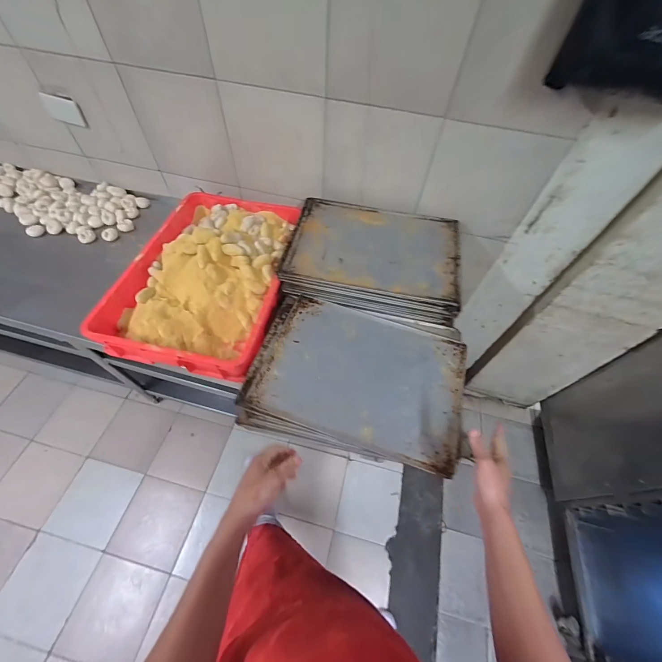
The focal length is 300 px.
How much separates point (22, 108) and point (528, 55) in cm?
148.0

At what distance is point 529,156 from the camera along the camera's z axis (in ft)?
2.47

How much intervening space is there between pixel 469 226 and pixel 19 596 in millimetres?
2097

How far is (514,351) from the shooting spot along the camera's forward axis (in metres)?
1.30

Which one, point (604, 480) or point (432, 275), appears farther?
point (604, 480)

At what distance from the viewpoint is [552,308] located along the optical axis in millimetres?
1071

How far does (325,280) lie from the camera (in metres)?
0.77

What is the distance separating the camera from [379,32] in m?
0.66

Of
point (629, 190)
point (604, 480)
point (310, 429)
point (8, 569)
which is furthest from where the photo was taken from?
point (8, 569)

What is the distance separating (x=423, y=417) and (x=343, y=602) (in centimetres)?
34.8

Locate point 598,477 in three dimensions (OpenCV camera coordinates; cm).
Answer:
(96.6, 53.1, 108.9)

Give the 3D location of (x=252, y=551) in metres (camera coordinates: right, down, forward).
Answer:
(-0.164, 0.460, 0.627)

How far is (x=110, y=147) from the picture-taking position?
102.8 centimetres

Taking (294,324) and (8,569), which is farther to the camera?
(8,569)

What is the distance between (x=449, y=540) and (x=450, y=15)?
1.70 m

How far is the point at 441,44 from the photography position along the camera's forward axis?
64.3cm

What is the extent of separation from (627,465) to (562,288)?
62.1cm

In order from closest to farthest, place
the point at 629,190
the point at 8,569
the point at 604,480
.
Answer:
1. the point at 629,190
2. the point at 604,480
3. the point at 8,569

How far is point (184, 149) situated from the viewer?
957 millimetres

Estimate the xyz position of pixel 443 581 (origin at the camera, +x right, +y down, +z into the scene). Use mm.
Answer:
(453, 1011, 1217)

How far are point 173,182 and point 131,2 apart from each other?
1.524 feet

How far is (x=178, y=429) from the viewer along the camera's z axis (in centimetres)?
150.1
